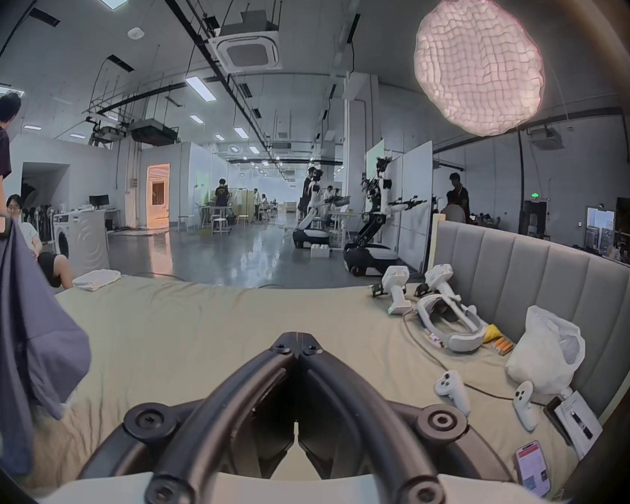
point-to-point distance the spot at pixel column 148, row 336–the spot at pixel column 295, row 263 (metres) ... 2.71
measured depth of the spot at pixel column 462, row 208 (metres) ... 2.87
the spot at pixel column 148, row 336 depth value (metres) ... 0.49
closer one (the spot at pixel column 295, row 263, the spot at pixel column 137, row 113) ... spot at pixel column 295, row 263
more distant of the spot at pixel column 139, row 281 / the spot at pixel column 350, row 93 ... spot at pixel column 350, row 93
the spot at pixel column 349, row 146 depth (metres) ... 5.45
